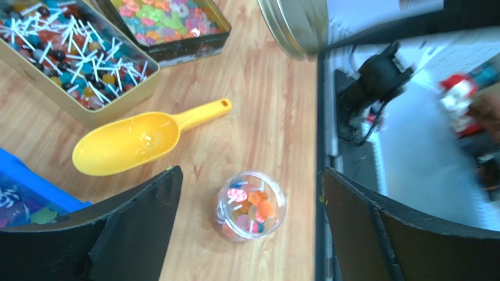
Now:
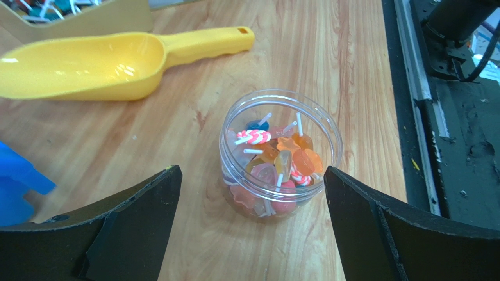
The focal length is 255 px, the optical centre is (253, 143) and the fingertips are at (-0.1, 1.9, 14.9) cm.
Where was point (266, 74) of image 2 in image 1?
[237, 135]
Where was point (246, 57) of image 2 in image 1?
[224, 119]
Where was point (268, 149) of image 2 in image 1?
[245, 204]
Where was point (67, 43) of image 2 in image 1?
[116, 126]
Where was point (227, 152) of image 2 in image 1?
[221, 203]
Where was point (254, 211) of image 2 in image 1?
[233, 238]
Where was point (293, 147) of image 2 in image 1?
[256, 199]
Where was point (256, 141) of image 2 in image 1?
[239, 199]
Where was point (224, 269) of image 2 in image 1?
[216, 271]
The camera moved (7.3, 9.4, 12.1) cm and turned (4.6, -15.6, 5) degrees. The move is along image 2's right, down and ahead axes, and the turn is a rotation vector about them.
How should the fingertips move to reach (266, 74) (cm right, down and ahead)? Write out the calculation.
Match in image 1: (237, 135)
Lens distortion: small
Without the rotation = (237, 135) rotated by (-4.6, 15.6, -5) degrees = (307, 154)
Shift in y = 154 - 74 = 80 px
Pixels from centre = 154 - 143 = 11 px
Depth = (focal length * move down - pixels from centre * move ahead) / shift = (255 * 9.4 - 11 * 12.1) / 80 = (2397 - 133.1) / 80 = 2263.9 / 80 = 28.3 cm
Right of the camera = (x - centre x) * depth / focal length = (266 - 253) * 28.3 / 255 = 1.4 cm
Down from the camera = (y - centre y) * depth / focal length = (74 - 143) * 28.3 / 255 = -7.7 cm
From the fingertips = (right, down, depth) - fingertips = (1.4, -7.7, 28.3) - (-0.1, 1.9, 14.9) = (1.5, -9.6, 13.4) cm
If I closed now, would that point be between the fingertips? no
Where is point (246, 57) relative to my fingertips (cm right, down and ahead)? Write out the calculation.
Match in image 1: (224, 119)
Lens distortion: small
Without the rotation = (224, 119) rotated by (-4.6, 15.6, -5) degrees = (293, 139)
Shift in y = 139 - 57 = 82 px
Pixels from centre = 139 - 143 = -4 px
Depth = (focal length * move down - pixels from centre * move ahead) / shift = (255 * 9.4 - (-4) * 12.1) / 82 = (2397 - (-48.4)) / 82 = 2445.4 / 82 = 29.8 cm
Right of the camera = (x - centre x) * depth / focal length = (246 - 253) * 29.8 / 255 = -0.8 cm
Down from the camera = (y - centre y) * depth / focal length = (57 - 143) * 29.8 / 255 = -10.1 cm
From the fingertips = (right, down, depth) - fingertips = (-0.8, -10.1, 29.8) - (-0.1, 1.9, 14.9) = (-0.7, -12.0, 14.9) cm
If I closed now, would that point be between the fingertips? no
